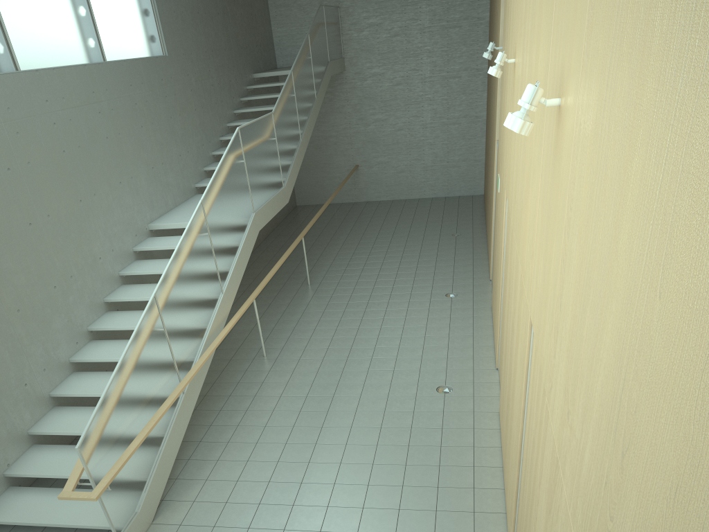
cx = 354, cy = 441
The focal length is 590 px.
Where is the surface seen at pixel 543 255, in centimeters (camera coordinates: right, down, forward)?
(91, -89, 282)

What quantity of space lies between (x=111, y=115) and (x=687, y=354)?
819cm

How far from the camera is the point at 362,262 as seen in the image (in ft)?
35.7

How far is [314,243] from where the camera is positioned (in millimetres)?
12158

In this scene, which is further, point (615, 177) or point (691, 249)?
point (615, 177)

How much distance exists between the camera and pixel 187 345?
6.00 meters

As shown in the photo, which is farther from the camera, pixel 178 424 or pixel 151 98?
pixel 151 98

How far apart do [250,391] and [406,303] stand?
10.3ft

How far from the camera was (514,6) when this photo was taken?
5111mm

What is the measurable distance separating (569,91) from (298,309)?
7.33 metres

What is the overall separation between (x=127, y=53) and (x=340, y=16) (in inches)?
276

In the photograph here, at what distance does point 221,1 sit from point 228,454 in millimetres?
9035

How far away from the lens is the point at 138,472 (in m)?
5.14

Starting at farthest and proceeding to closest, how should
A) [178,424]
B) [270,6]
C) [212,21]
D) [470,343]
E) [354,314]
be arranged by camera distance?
[270,6], [212,21], [354,314], [470,343], [178,424]

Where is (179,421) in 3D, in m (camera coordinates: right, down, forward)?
(-1.73, -0.20, 5.82)

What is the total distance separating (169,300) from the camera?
5.62m

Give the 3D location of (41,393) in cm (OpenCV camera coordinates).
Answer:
(-326, -50, 613)

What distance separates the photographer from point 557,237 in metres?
2.39

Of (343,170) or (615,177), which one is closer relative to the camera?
(615,177)

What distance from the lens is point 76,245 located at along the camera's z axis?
261 inches

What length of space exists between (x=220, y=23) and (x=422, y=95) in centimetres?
488

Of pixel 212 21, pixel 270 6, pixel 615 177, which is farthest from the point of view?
pixel 270 6

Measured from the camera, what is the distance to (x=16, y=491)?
564 centimetres
